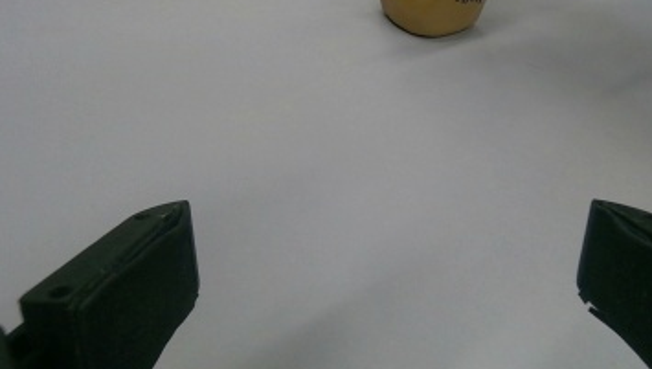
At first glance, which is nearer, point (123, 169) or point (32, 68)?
point (123, 169)

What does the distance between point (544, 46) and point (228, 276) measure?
30.9 cm

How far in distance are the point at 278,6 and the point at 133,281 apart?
0.298 metres

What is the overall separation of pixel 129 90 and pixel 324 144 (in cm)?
11.6

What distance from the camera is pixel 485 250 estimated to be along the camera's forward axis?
0.175 m

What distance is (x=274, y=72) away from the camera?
0.845 feet

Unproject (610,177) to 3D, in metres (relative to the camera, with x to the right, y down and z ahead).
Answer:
(0.161, -0.004, 0.216)

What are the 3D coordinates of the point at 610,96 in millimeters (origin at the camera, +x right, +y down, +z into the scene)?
(204, -63, 275)

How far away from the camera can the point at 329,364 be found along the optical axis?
0.137 m

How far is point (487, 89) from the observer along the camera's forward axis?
26.7 centimetres

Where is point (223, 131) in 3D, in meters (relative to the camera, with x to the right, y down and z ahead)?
(-0.054, -0.028, 0.215)

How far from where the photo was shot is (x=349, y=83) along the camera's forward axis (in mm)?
256

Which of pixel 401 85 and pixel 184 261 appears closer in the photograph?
pixel 184 261

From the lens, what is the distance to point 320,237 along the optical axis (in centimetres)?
17.3

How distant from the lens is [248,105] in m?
0.232

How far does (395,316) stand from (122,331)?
108mm

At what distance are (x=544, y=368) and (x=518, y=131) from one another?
0.474ft

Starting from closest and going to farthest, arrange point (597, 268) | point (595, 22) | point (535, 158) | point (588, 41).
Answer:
point (597, 268) < point (535, 158) < point (588, 41) < point (595, 22)

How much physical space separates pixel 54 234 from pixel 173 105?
92 mm

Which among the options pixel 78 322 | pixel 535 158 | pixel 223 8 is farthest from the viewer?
pixel 223 8

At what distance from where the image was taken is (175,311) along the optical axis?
0.081 meters

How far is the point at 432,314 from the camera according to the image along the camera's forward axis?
0.152 meters

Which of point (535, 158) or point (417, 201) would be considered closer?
point (417, 201)
